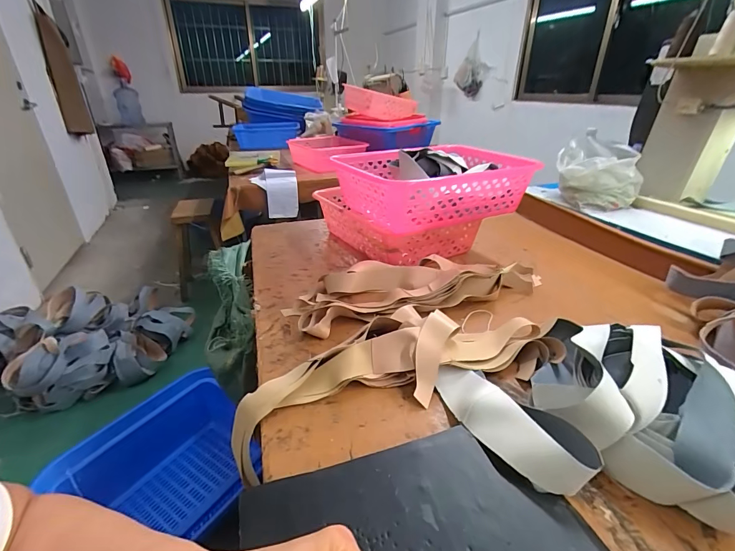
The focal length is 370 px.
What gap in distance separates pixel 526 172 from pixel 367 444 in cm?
64.1

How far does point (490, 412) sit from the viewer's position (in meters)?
0.436

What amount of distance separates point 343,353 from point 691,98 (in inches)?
41.68

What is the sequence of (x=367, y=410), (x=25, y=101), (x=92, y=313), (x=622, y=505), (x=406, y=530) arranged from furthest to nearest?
(x=25, y=101)
(x=92, y=313)
(x=367, y=410)
(x=622, y=505)
(x=406, y=530)

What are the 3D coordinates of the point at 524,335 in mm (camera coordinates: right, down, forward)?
(256, 98, 597)

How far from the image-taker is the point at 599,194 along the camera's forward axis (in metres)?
1.008

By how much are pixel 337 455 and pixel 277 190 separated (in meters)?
1.302

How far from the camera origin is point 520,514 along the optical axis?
0.354 metres

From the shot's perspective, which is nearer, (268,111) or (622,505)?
(622,505)

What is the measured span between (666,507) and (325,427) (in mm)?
375

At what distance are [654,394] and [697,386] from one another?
63 mm

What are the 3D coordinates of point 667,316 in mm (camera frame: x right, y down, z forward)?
(610, 83, 743)

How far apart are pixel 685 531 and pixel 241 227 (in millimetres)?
1592

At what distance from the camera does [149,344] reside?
154.0 centimetres

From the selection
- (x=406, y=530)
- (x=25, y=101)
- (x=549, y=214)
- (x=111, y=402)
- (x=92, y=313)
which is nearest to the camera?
(x=406, y=530)

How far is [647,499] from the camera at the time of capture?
1.247 ft

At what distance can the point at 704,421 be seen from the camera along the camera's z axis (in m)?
0.376

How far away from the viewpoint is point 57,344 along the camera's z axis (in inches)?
51.79

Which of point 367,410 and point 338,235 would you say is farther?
point 338,235

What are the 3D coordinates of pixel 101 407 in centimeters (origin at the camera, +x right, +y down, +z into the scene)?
(-98.1, 48.6, 134.7)

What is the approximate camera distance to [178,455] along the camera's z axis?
3.858 ft

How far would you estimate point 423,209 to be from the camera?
0.717 m

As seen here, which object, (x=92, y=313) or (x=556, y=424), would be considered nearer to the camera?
(x=556, y=424)
